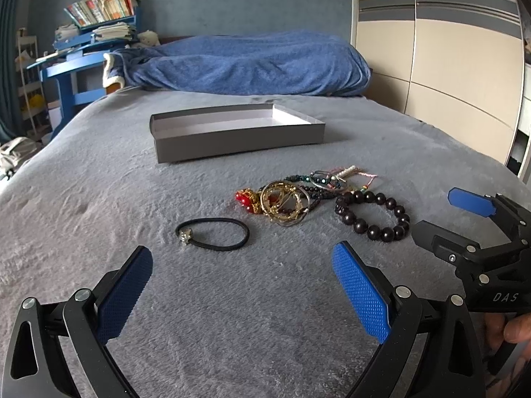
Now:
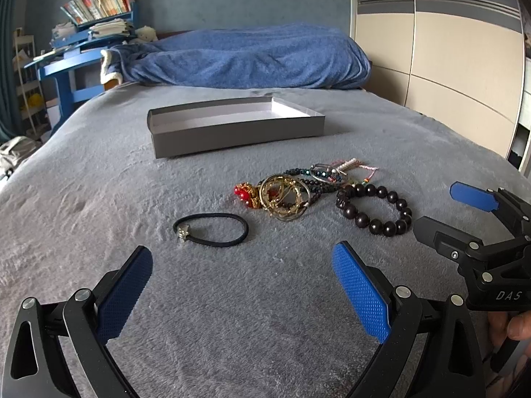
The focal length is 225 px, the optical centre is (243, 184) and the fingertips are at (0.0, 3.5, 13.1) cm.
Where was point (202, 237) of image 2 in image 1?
[204, 241]
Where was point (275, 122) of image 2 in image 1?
[276, 129]
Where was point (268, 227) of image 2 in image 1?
[268, 232]
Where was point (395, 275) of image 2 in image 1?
[392, 279]
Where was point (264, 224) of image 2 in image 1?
[265, 229]
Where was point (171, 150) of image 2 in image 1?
[173, 155]
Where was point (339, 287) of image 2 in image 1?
[337, 290]
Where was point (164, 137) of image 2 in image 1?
[166, 142]
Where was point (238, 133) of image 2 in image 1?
[239, 140]
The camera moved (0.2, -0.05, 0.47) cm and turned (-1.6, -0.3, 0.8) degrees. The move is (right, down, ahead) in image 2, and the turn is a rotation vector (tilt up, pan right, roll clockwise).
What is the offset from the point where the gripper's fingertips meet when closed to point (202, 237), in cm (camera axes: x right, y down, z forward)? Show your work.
Match in image 1: (204, 241)
Lens distortion: small
Corrected for the turn = (204, 241) rotated by (1.6, 0.3, -0.8) degrees = (206, 235)
Shift in x = 206 - 202 = 4 px, too small to triangulate
Depth ~ 17.6 cm
Right of the camera ~ -3.3 cm
Down from the camera ~ 4.3 cm
Offset = (right, down, depth) - fingertips = (-3.3, 4.3, 17.6) - (0.0, 3.5, 13.1) = (-3.3, 0.8, 4.5) cm
Between the fingers? no
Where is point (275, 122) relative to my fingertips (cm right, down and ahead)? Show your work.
Match in image 1: (276, 129)
Lens distortion: small
Corrected for the turn = (276, 129) rotated by (1.6, 0.3, -0.8) degrees = (277, 122)
Shift in x = 277 - 275 = 2 px, too small to triangulate
Depth ~ 32.9 cm
Right of the camera ~ 4.9 cm
Down from the camera ~ -9.3 cm
Offset = (right, down, depth) - fingertips = (4.9, -9.3, 32.9) - (0.0, 3.5, 13.1) = (4.9, -12.8, 19.8) cm
Between the fingers? no
